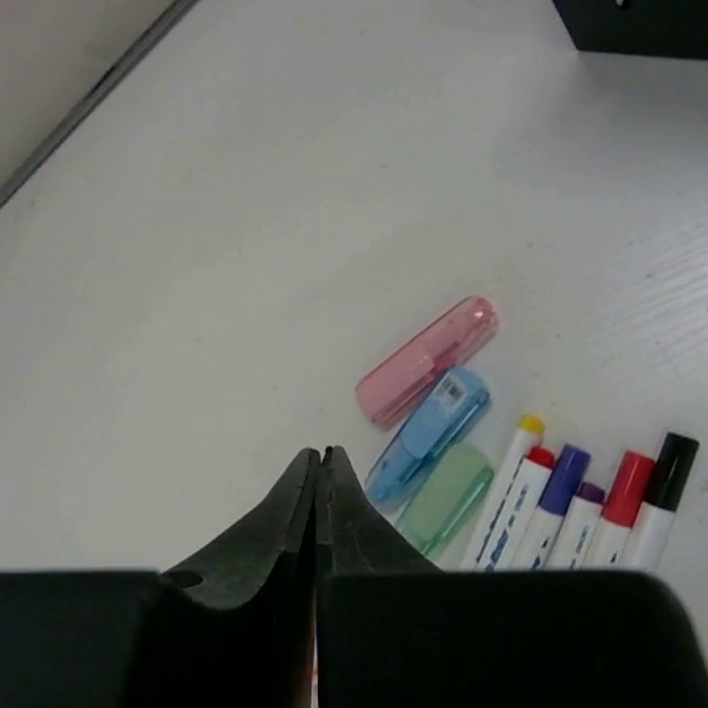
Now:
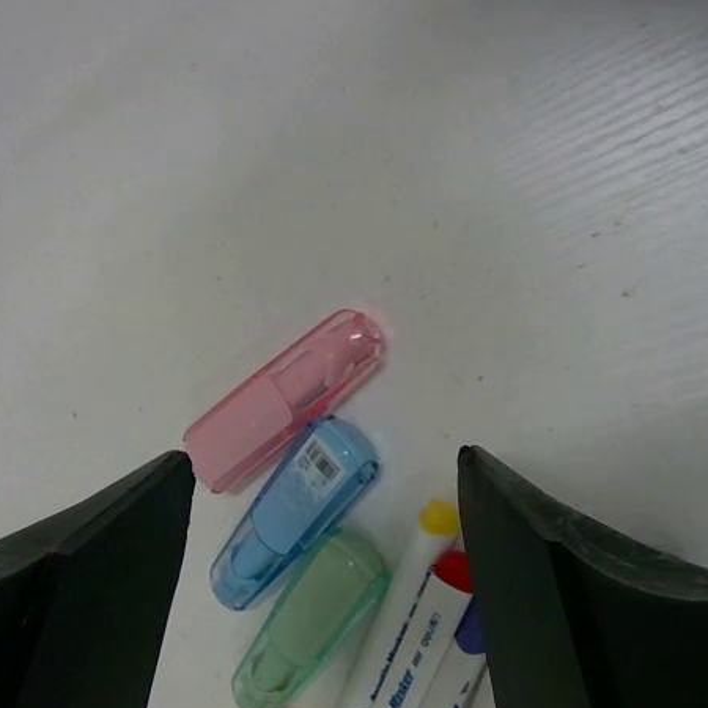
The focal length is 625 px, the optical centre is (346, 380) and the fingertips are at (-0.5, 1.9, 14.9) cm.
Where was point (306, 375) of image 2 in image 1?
[444, 337]
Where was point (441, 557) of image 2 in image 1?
[531, 450]
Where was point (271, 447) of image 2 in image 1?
[418, 386]
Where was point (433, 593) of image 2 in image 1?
[524, 474]
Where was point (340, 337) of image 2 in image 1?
[468, 313]
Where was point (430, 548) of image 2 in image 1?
[523, 445]
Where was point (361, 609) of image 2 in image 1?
[470, 496]
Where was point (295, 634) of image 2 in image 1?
[423, 519]
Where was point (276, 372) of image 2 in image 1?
[424, 337]
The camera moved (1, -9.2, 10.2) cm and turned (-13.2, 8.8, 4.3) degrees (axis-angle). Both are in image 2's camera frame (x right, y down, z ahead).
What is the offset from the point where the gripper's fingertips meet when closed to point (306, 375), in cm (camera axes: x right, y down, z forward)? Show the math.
In image 1: (444, 337)
Lens distortion: small
Without the rotation = (444, 337) rotated by (13.2, -8.8, -4.3) degrees = (340, 185)
Parallax in y = 185 - 375 = -190 px
Pixels from centre = 185 - 380 = -195 px
Depth = (focal length × move down - pixels from centre × move ahead) / parallax = (625 × (-9.2) - (-195) × 10.2) / (-190) = (-5750 - (-1989)) / (-190) = -3761 / (-190) = 19.8 cm
Right of the camera = (x - centre x) × depth / focal length = (306 - 346) × 19.8 / 625 = -1.3 cm
Down from the camera = (y - centre y) × depth / focal length = (375 - 380) × 19.8 / 625 = -0.2 cm
Offset = (right, down, depth) - fingertips = (-1.3, -0.2, 19.8) - (-0.5, 1.9, 14.9) = (-0.8, -2.1, 4.9) cm
Would closing now pinch that exact spot? no
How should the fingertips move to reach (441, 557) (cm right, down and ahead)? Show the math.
In image 1: (531, 450)
Lens distortion: small
Without the rotation = (531, 450) rotated by (13.2, -8.8, -4.3) degrees = (430, 295)
Parallax in y = 295 - 557 = -262 px
Pixels from centre = 295 - 380 = -85 px
Depth = (focal length × move down - pixels from centre × move ahead) / parallax = (625 × (-9.2) - (-85) × 10.2) / (-262) = (-5750 - (-867)) / (-262) = -4883 / (-262) = 18.6 cm
Right of the camera = (x - centre x) × depth / focal length = (441 - 346) × 18.6 / 625 = 2.8 cm
Down from the camera = (y - centre y) × depth / focal length = (557 - 380) × 18.6 / 625 = 5.3 cm
Offset = (right, down, depth) - fingertips = (2.8, 5.3, 18.6) - (-0.5, 1.9, 14.9) = (3.3, 3.4, 3.7) cm
Would closing now pinch that exact spot? no
